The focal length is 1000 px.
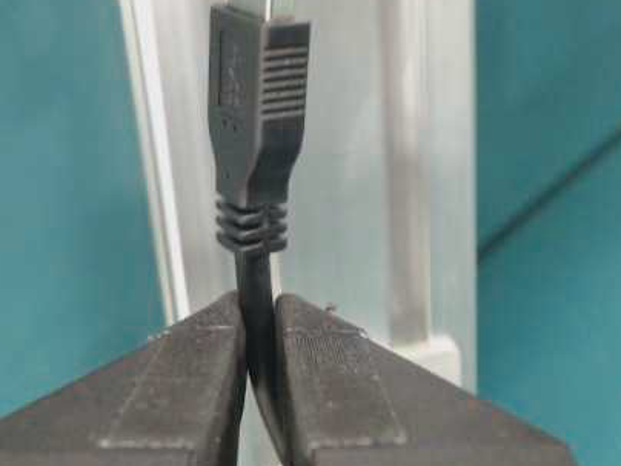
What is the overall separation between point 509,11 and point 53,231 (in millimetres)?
108

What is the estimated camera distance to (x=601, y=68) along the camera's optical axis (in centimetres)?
23.2

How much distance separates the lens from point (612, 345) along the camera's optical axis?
25.8cm

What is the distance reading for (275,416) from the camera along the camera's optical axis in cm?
14.2

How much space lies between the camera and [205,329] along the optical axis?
0.434ft

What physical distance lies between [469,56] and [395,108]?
0.057 ft

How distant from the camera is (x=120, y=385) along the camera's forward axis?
110 millimetres

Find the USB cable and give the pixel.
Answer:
(259,93)

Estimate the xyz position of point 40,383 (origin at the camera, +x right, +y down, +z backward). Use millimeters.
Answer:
(-58, 32, -209)

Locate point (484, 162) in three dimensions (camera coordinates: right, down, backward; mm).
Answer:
(40, -16, -231)

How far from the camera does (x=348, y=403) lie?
0.106 metres

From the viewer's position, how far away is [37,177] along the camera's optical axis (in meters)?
0.198

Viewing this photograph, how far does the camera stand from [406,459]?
0.300 feet

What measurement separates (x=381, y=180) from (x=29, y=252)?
0.073 metres

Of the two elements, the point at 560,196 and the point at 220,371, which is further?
the point at 560,196

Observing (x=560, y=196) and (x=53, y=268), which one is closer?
(x=53, y=268)

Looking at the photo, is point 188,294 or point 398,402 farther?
point 188,294

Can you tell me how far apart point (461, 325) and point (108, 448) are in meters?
0.135
